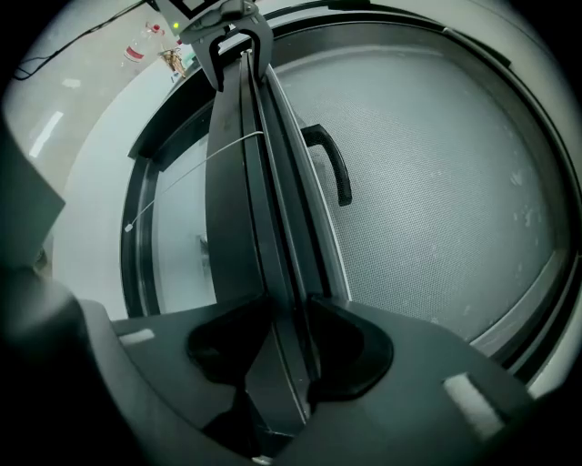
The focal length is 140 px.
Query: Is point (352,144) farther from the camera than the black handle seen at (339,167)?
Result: Yes.
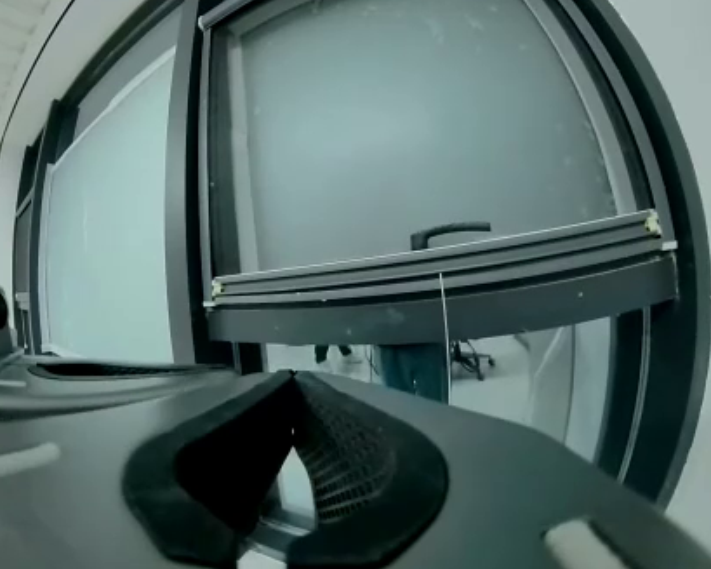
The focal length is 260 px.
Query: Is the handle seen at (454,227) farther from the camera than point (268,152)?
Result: No.
